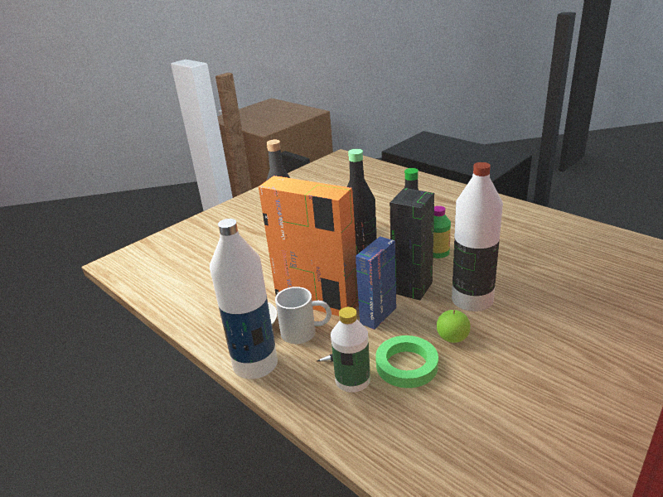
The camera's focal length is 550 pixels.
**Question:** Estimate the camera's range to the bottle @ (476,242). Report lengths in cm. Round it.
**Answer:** roughly 106 cm

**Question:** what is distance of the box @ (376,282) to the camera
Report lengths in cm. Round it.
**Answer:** roughly 108 cm

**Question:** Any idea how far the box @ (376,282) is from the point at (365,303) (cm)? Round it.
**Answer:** roughly 6 cm

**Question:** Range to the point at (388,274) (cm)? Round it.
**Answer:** roughly 111 cm

